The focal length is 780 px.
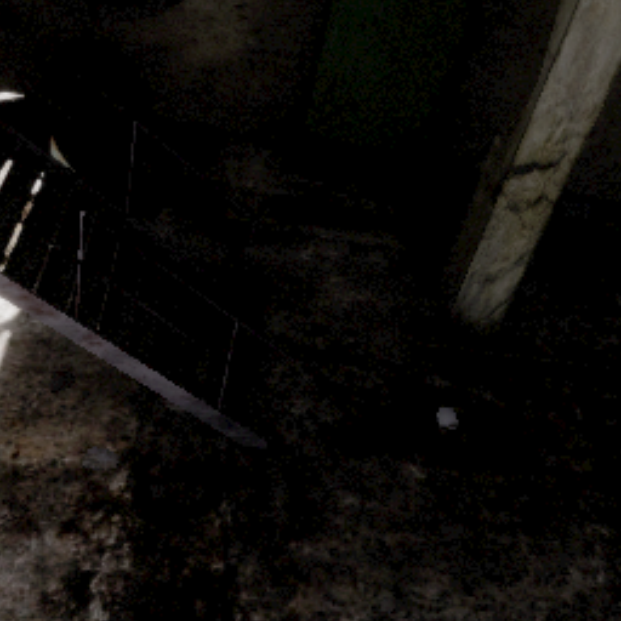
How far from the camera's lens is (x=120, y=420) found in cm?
501

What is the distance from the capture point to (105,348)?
446 cm

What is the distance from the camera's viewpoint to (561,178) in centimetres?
564

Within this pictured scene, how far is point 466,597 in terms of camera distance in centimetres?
451

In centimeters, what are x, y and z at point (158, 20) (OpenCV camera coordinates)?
(-149, -289, 772)

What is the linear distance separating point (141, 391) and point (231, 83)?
415 cm

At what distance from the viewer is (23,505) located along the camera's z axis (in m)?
4.39

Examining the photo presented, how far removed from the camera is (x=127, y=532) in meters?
4.40

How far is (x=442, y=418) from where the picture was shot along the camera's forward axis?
5606mm

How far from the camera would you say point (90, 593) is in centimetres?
408

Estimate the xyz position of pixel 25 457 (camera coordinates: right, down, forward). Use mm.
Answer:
(-1651, 851, 4646)

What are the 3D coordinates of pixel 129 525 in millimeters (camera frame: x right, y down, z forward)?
(-999, 1197, 4435)

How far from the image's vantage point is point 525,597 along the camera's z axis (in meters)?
4.60
